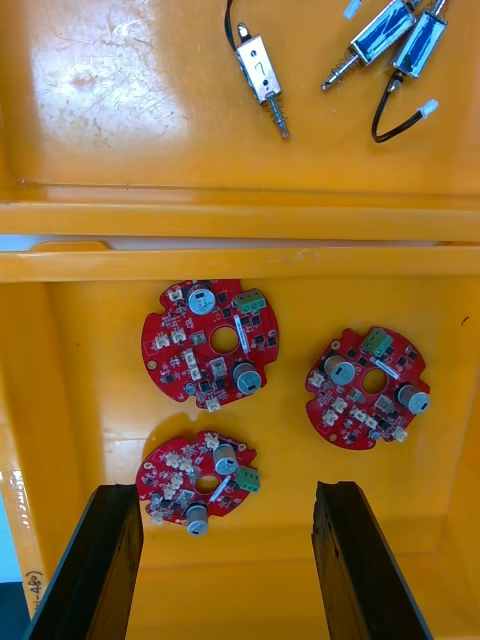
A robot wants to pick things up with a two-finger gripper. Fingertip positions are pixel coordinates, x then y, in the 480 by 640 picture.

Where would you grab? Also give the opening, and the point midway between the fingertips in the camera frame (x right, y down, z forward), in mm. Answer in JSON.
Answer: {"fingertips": [[374, 107], [401, 146]], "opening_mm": 27, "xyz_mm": [88, -102, 217]}

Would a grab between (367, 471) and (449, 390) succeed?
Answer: No

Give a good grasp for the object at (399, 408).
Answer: [[306, 433], [357, 324]]

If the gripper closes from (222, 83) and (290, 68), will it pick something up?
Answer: Yes

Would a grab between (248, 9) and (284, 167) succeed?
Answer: No

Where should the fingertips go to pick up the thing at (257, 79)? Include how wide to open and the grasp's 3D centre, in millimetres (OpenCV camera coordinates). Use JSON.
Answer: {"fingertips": [[235, 109], [293, 80]], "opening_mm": 36, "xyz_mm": [19, -120, 218]}

